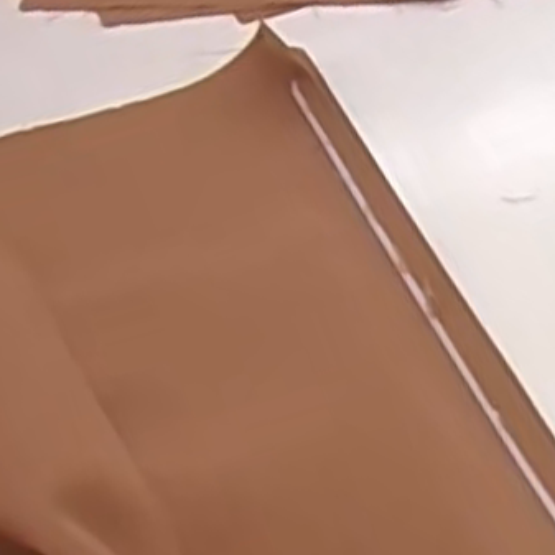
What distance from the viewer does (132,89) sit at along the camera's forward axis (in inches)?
18.75

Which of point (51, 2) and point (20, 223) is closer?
point (20, 223)

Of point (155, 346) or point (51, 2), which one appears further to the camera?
point (51, 2)

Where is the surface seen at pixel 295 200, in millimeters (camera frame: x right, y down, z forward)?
(6, -27, 422)

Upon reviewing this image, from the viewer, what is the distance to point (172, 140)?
0.45 meters

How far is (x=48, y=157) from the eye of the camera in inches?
17.75

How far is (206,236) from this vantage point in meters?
0.41

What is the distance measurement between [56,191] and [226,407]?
0.12m

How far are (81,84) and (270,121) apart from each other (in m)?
0.08

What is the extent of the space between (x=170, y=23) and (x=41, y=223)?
129 millimetres

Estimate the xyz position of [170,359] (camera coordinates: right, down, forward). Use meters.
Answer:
(-0.033, 0.025, 0.378)

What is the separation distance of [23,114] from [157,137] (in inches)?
2.18

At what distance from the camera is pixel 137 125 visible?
46.2 cm

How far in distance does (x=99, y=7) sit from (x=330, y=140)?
0.14 metres

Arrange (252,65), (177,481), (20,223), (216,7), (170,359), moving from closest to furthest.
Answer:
1. (177,481)
2. (170,359)
3. (20,223)
4. (252,65)
5. (216,7)

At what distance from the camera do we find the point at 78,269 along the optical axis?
0.40m

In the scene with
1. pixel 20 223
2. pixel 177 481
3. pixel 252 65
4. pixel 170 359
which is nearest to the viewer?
pixel 177 481

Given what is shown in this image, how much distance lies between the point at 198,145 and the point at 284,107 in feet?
0.12

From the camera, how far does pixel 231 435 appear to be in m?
0.35

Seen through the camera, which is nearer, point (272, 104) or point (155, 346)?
point (155, 346)

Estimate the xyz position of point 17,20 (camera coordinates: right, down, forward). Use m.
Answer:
(-0.111, -0.110, 0.519)

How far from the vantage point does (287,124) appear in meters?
0.45

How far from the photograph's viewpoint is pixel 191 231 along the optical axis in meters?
0.41
